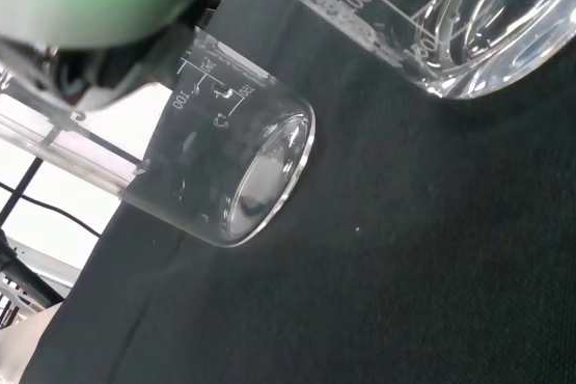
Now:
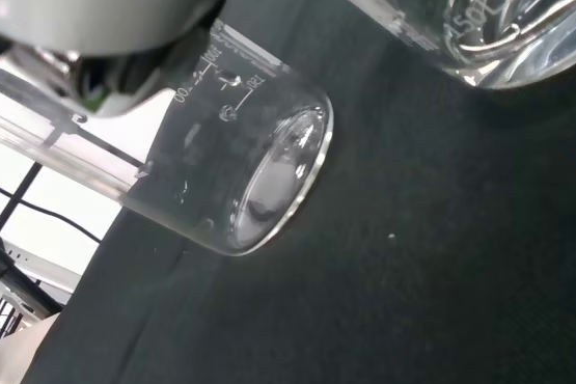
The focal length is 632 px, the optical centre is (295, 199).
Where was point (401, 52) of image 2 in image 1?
[375, 65]
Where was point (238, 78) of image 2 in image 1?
[230, 90]
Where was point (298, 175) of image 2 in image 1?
[284, 175]
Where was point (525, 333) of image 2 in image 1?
[449, 304]
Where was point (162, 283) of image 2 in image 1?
[161, 273]
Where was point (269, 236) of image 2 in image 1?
[258, 229]
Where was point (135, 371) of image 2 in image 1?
[136, 351]
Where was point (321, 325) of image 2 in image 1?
[298, 304]
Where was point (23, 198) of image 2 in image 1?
[24, 193]
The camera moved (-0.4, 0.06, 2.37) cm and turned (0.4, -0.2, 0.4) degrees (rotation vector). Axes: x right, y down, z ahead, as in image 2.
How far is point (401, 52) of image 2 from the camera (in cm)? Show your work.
Same point in image 1: (375, 65)
Lens distortion: small
Corrected for the turn = (375, 65) rotated by (-0.4, 0.2, -0.4) degrees = (376, 69)
Parallax in x = 376 - 401 = -25 px
Pixels from centre = 376 - 295 = 81 px
Depth = (focal length × move right - pixels from centre × move ahead) / parallax = (632 × (-0.4) - 81 × 2.37) / (-25) = (-252.8 - 191.97) / (-25) = -444.77 / (-25) = 17.8 cm
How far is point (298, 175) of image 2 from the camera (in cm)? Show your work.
Same point in image 1: (284, 175)
Lens distortion: small
Corrected for the turn = (284, 175) rotated by (-0.4, 0.2, -0.4) degrees = (286, 179)
Parallax in x = 286 - 298 = -12 px
Pixels from centre = 286 - 295 = -9 px
Depth = (focal length × move right - pixels from centre × move ahead) / parallax = (632 × (-0.4) - (-9) × 2.37) / (-12) = (-252.8 - (-21.33)) / (-12) = -231.47 / (-12) = 19.3 cm
